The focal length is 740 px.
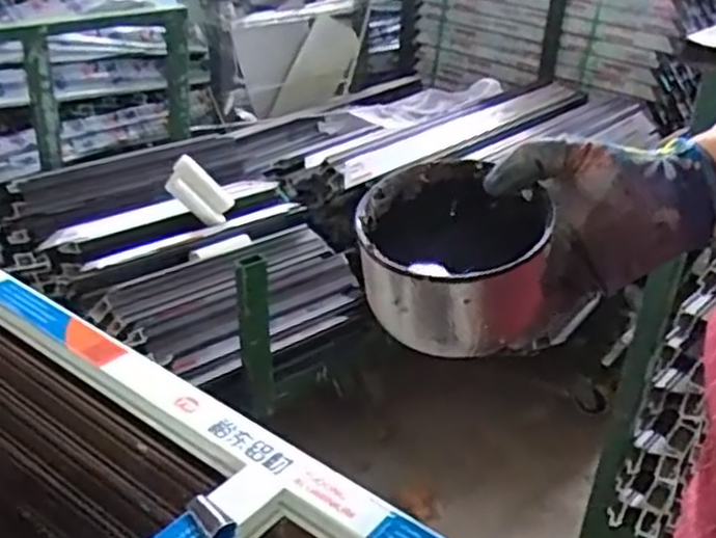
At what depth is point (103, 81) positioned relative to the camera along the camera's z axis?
2658 millimetres

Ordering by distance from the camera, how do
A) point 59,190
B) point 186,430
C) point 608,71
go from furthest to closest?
point 608,71, point 59,190, point 186,430

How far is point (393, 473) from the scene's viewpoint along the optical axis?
169.4 centimetres

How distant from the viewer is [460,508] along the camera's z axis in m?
1.617

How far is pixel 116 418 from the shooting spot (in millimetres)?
525

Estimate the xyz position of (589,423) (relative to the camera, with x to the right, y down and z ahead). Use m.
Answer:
(0.557, 0.370, 1.785)

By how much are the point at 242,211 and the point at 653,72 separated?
176.6 centimetres

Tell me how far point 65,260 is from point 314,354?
0.554 meters

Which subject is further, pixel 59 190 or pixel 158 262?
pixel 59 190

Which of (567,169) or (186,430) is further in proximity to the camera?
(186,430)

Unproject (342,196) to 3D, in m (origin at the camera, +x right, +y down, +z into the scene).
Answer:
(-0.039, -0.185, 1.905)

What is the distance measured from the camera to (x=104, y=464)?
1.834ft

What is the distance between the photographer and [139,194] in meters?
1.808

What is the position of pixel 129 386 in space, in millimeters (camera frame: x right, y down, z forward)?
(-151, 78, 492)

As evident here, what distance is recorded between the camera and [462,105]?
236.6 centimetres

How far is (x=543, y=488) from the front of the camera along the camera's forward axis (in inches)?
66.88

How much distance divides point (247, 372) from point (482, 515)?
59.4 centimetres

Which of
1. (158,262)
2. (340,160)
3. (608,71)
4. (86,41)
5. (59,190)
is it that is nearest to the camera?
(158,262)

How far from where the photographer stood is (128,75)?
273.2cm

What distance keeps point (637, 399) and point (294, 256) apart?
813 mm

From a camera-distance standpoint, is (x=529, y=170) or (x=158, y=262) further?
(x=158, y=262)

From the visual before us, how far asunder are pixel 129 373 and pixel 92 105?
2455 millimetres

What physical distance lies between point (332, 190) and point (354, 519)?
1.529m
